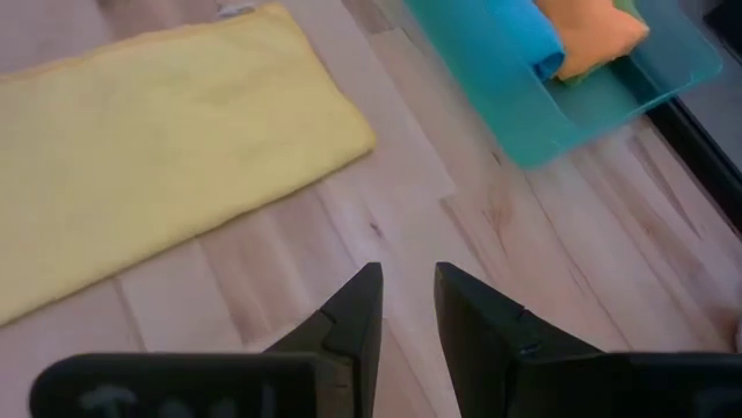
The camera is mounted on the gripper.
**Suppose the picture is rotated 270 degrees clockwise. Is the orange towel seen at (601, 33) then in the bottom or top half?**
top

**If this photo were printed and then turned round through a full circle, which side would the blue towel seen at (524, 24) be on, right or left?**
right

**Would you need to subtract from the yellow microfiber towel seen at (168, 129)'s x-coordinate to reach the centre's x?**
no

